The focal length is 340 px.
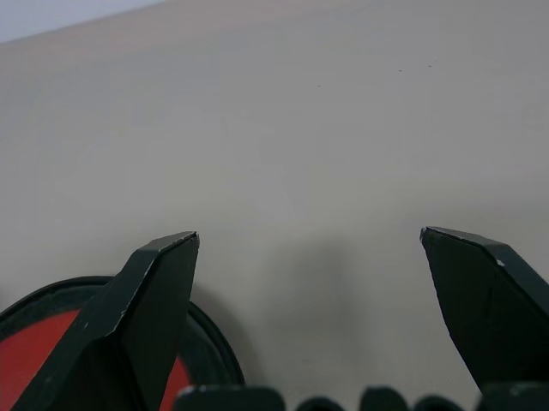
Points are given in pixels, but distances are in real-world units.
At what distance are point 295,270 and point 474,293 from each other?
3.99 inches

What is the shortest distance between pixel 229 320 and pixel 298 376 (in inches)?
1.65

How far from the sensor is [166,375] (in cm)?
7.4

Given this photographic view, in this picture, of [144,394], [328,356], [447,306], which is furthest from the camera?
[328,356]

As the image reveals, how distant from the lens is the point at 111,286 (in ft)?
0.21

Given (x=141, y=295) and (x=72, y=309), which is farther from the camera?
(x=72, y=309)

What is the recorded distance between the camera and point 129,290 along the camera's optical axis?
64mm

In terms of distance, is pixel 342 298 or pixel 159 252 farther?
pixel 342 298

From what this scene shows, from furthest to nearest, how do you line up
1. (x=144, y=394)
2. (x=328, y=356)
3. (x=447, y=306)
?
(x=328, y=356) → (x=447, y=306) → (x=144, y=394)

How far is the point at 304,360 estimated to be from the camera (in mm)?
146

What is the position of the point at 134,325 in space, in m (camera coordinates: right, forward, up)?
(-0.025, 0.061, -0.022)

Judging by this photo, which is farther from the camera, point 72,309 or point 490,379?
point 72,309

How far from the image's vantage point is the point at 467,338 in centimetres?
7.9

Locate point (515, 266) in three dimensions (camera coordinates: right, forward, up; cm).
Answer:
(5.1, 6.9, -1.3)

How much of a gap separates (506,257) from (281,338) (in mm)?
107

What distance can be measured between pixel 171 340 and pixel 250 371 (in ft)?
0.28

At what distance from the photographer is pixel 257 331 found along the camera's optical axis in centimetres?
15.9

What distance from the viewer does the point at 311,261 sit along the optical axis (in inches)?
6.76

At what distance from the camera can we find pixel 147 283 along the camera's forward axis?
67 mm

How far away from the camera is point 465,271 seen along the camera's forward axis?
80mm

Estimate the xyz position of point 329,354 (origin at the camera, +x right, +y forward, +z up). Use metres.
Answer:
(0.025, 0.143, -0.064)

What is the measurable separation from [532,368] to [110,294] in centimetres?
8.0
